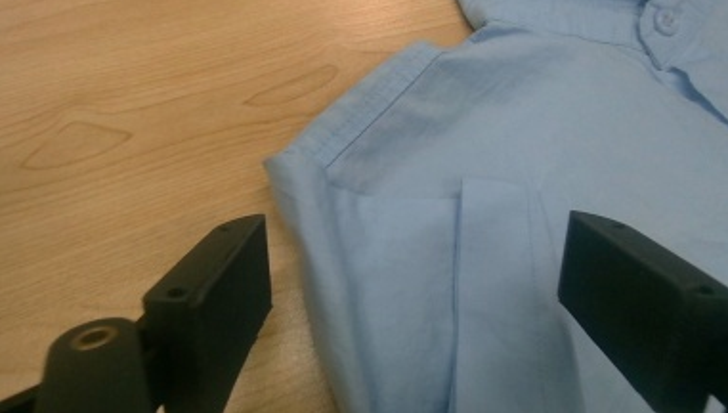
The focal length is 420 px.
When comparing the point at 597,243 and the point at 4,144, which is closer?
the point at 597,243

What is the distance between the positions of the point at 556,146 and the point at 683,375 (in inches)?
3.95

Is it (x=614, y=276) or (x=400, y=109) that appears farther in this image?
(x=400, y=109)

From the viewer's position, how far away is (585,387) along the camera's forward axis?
0.11m

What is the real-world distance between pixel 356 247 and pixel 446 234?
29mm

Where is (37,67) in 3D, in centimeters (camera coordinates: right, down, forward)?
(-11.1, -4.7, 14.3)

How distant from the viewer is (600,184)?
0.475 feet

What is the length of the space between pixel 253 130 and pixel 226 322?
0.273ft

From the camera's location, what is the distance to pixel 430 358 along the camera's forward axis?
11.1 centimetres

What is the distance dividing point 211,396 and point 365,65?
0.417ft

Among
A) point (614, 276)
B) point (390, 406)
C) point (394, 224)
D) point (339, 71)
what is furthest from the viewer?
point (339, 71)

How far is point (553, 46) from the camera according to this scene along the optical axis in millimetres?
168

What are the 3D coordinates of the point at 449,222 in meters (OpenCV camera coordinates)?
(0.027, 0.005, 0.132)

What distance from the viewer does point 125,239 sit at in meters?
0.12

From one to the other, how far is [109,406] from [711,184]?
19.0 cm

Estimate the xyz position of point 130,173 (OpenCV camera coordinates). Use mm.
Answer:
(-72, -10, 129)

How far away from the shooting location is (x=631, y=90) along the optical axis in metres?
0.17

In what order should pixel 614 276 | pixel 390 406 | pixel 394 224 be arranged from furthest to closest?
pixel 394 224
pixel 390 406
pixel 614 276

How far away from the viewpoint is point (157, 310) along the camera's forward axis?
63 millimetres

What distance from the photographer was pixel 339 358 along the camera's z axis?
4.03 inches

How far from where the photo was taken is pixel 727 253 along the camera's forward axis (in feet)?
0.45

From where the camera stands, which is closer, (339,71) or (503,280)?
(503,280)

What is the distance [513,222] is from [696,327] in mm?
70
